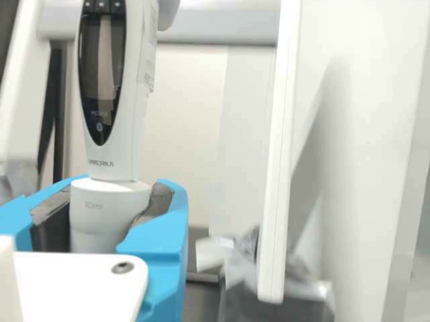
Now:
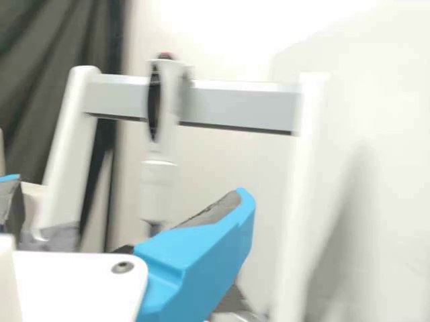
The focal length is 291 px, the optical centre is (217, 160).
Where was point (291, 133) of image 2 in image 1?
[274, 45]
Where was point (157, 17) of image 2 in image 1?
out of view
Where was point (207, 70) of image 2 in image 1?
hidden
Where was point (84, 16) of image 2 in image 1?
out of view
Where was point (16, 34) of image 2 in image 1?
out of view
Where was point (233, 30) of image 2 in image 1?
[185, 2]
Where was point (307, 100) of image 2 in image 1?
[288, 11]
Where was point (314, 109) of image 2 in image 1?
[296, 20]
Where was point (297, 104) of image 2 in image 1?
[278, 17]
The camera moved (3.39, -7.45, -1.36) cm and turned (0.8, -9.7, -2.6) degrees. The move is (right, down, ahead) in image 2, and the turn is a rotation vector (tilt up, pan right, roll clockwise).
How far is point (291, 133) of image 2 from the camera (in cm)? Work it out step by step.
Same point in image 1: (274, 45)
Lens distortion: small
Corrected for the turn = (274, 45) rotated by (-0.8, 9.7, 2.6) degrees = (332, 48)
Parallax in y = 48 - 133 = -85 px
Pixels from centre = 48 - 160 = -112 px
Depth = (focal length * move down - pixels from centre * move ahead) / parallax = (291 * (-7.45) - (-112) * (-1.36)) / (-85) = (-2167.95 - 152.32) / (-85) = -2320.27 / (-85) = 27.3 cm
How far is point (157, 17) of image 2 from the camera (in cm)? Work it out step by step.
Same point in image 1: out of view, so can't triangulate
Depth ≈ 121.8 cm
